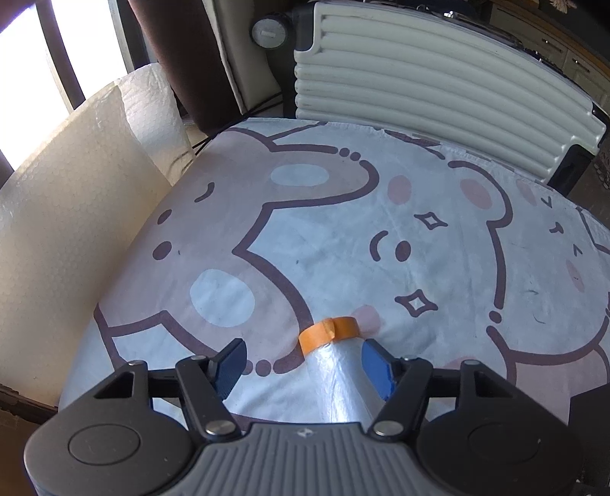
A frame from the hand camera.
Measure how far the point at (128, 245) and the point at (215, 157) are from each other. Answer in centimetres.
16.0 cm

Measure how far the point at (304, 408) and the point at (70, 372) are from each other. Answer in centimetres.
24.5 cm

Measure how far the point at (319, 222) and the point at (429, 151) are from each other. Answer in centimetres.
19.5 cm

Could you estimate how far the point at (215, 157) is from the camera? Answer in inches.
13.5 in

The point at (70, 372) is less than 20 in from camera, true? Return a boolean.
true

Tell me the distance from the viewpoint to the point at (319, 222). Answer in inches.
10.8 in

